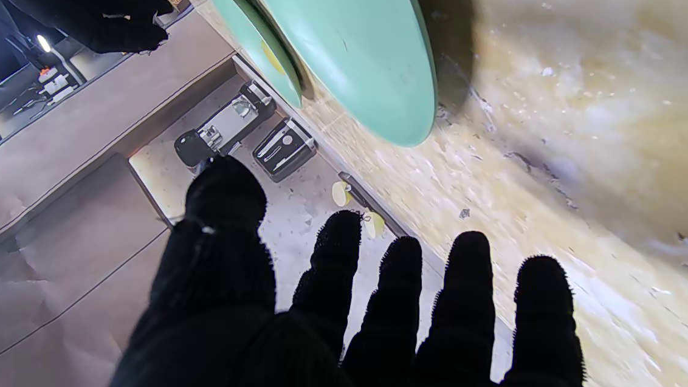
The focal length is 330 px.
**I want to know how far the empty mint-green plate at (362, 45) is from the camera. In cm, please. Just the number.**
20.8

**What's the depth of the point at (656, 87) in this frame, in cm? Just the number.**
8.8

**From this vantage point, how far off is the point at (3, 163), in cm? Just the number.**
71.5

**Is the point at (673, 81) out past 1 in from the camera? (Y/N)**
Y.

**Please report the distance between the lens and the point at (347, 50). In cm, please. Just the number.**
22.7

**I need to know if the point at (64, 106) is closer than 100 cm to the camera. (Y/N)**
Y.

